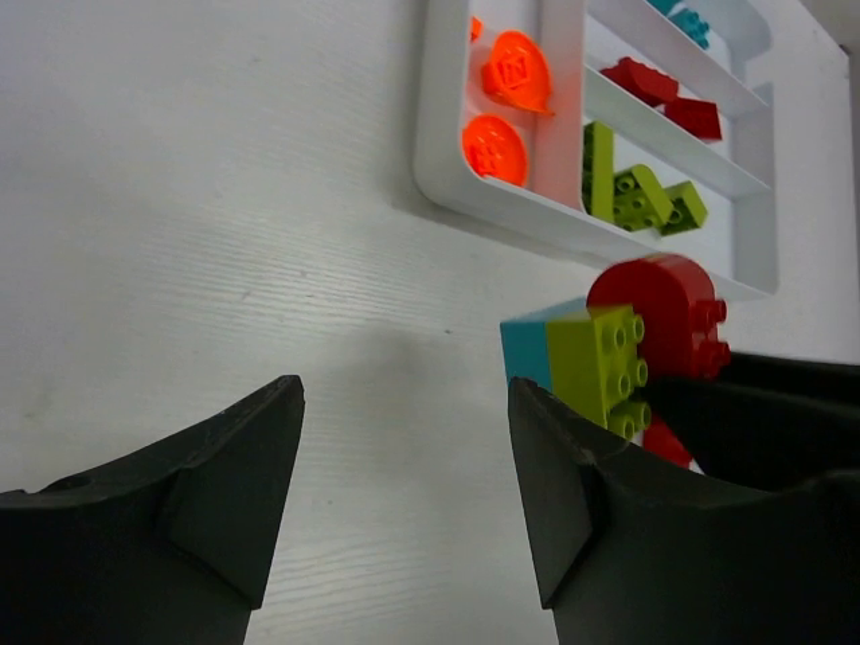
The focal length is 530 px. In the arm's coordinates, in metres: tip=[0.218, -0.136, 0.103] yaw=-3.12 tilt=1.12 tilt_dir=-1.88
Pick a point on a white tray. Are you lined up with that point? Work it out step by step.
White tray: at (730, 171)
Spot straight below the gripper: (289, 392)
Error right in the image ~ 0.356 m
Error up in the image ~ 0.182 m
Image right, in the arm's axes = (cos(yaw), sin(yaw)) = (cos(-3.12), sin(-3.12)) = (-1.000, -0.022)
Image up, in the arm's axes = (-sin(yaw), cos(yaw)) = (0.022, -1.000)
Move = error right * image right + error up * image up = 0.356 * (-1.000, -0.022) + 0.182 * (0.022, -1.000) = (-0.352, -0.190) m
Goal = tip + move = (0.218, -0.136) + (-0.352, -0.190) = (-0.134, -0.326) m
Length of the move = sqrt((-0.352)**2 + (-0.190)**2) = 0.400 m
Lined up (within 0.02 m)? 0.400 >= 0.02, so no
